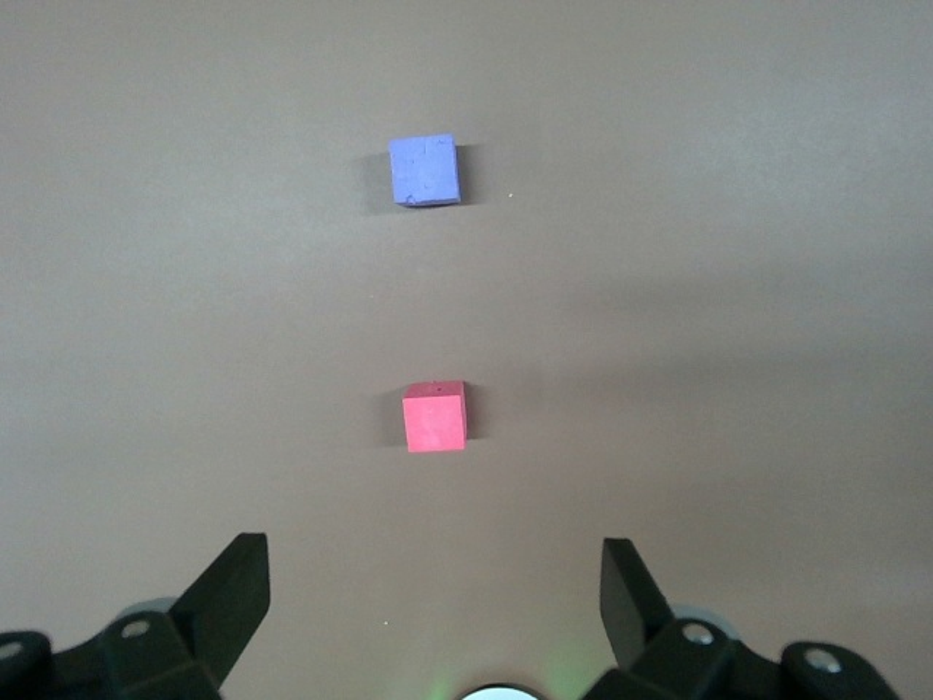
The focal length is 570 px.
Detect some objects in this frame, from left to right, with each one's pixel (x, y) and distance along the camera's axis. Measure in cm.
blue cube: [423, 168]; 53.5 cm
pink cube: [435, 416]; 58.2 cm

